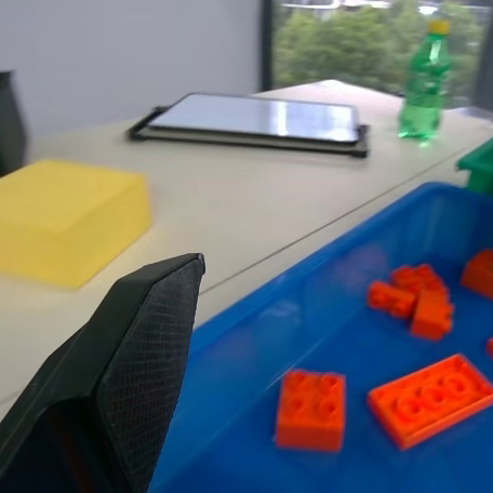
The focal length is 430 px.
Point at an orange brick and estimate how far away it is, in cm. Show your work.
Location: (309, 423)
Opposite edges: (308, 448), (315, 373)
Apparent size = √((315 - 308)² + (448 - 373)²) = 75 px
Real size ≈ 3.5 cm
Depth = focal length × real size / apparent size = 430 × 3.5 / 75 = 20.1 cm
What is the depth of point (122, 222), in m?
0.330
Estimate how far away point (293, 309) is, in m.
0.229
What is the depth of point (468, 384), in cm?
22.8
